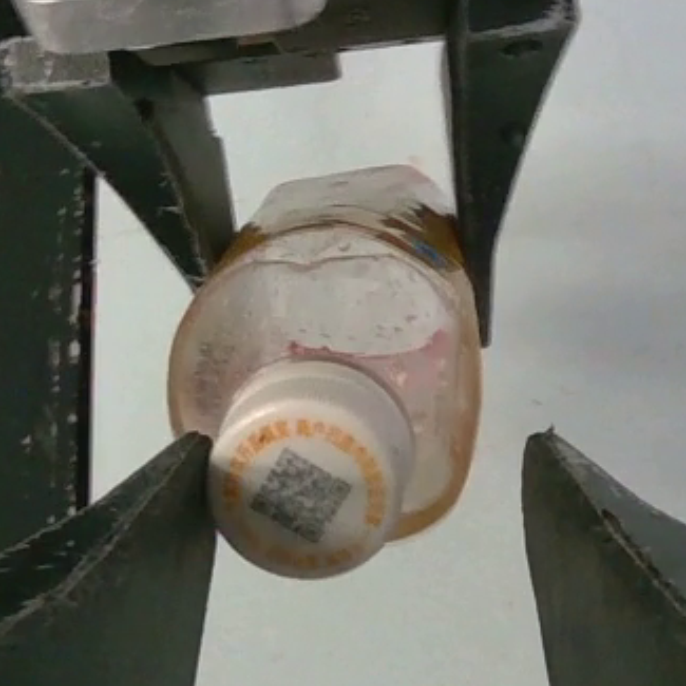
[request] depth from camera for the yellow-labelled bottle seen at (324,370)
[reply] 14.0 centimetres
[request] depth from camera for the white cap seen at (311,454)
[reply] 13.4 centimetres
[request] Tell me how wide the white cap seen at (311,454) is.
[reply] 2.9 centimetres
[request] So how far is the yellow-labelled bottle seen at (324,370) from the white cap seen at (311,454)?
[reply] 1.4 centimetres
